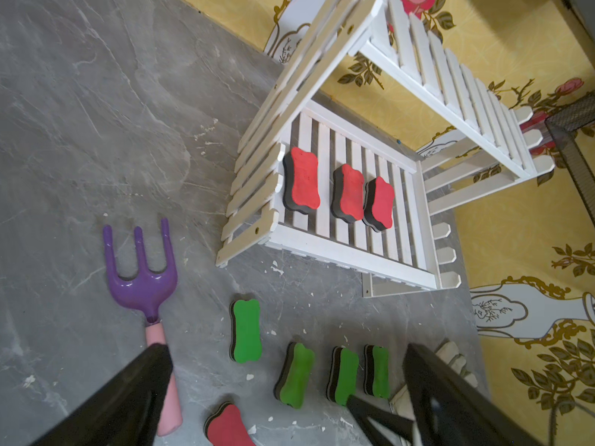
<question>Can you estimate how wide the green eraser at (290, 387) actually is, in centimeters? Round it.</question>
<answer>4 cm</answer>
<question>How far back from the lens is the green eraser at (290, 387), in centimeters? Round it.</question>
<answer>33 cm</answer>
